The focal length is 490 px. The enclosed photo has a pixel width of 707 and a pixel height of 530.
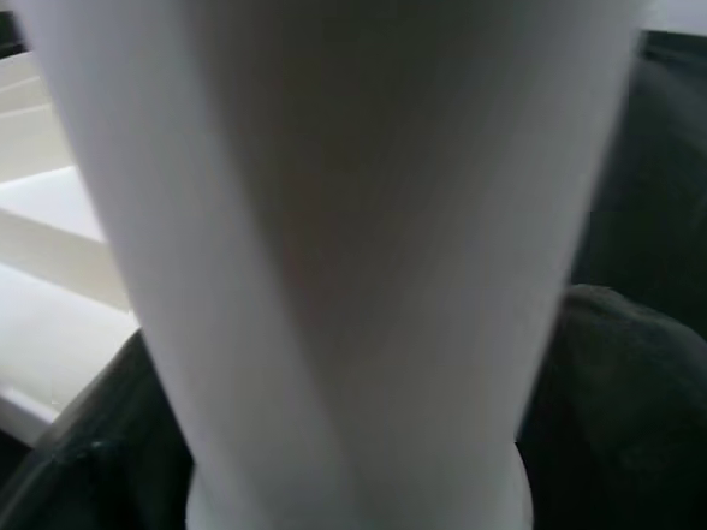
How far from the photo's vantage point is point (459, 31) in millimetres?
45

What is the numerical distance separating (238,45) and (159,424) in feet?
0.15

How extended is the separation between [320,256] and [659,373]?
0.05 metres

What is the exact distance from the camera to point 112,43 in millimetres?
65

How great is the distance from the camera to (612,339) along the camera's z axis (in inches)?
2.56

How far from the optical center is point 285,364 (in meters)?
0.06

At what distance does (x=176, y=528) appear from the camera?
6.1cm

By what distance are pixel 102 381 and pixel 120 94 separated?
3.9cm

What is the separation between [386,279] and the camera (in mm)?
55

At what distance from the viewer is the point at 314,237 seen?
0.167 ft

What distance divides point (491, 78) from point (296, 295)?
0.03m

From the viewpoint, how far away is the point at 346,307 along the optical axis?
5.6 cm

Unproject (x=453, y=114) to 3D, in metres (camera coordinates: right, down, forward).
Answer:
(0.010, -0.015, 0.048)

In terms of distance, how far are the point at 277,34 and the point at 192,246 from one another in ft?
0.08

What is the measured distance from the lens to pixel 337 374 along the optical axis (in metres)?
0.06

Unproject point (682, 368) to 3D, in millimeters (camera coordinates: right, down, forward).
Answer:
(41, 13, 60)

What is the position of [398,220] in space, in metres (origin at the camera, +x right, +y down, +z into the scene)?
(0.005, -0.005, 0.051)

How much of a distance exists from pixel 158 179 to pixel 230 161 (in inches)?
0.87
